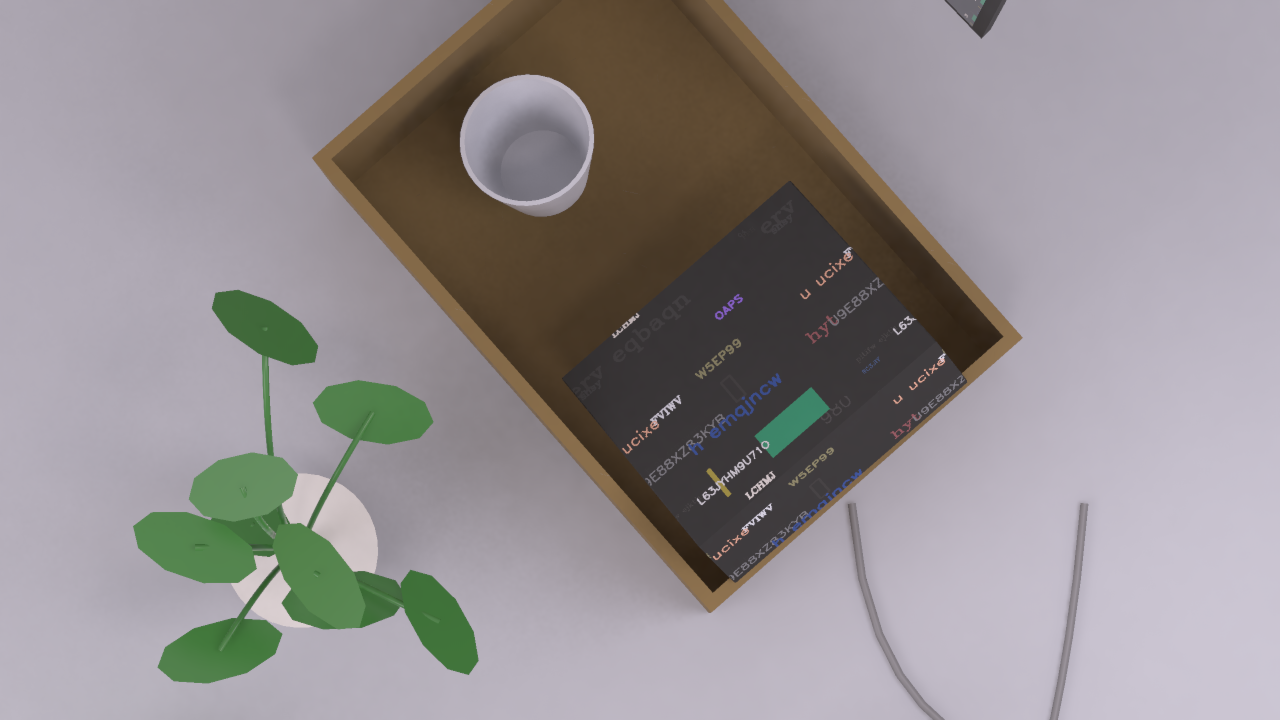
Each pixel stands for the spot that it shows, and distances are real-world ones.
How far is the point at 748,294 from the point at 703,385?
6.6cm

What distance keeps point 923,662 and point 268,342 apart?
0.56 metres

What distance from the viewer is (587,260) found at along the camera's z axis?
2897mm

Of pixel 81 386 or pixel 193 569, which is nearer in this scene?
pixel 193 569

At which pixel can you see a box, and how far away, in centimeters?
(763, 381), 270.4 centimeters

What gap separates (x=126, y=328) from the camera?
2.90 metres

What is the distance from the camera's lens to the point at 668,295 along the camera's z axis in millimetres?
2761

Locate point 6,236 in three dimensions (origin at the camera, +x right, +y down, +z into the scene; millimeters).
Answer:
(-423, -82, 2903)

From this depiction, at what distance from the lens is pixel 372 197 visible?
290.1cm

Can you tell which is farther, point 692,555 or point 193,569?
point 692,555

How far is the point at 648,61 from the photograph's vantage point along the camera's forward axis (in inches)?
114.37

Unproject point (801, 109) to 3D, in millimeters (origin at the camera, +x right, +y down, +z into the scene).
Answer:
(102, -158, 2737)

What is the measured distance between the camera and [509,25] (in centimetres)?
282.3

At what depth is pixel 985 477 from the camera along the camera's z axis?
289.0 cm

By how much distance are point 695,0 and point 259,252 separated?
35.0 cm

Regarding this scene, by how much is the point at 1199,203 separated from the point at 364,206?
571 mm

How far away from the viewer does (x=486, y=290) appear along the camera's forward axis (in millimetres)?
2896

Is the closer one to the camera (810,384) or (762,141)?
(810,384)
